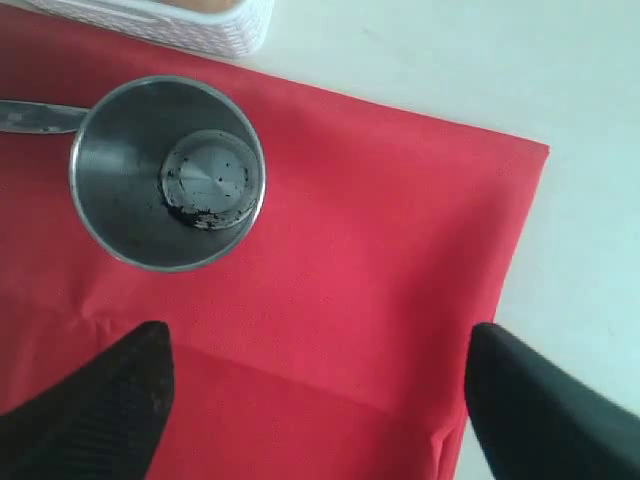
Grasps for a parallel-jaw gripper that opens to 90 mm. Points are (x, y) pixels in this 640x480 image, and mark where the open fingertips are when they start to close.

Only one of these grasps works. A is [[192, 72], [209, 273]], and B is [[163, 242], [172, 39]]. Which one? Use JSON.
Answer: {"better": "A", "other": "finger_hits_object"}

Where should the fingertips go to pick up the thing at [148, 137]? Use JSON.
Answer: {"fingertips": [[188, 274], [191, 72]]}

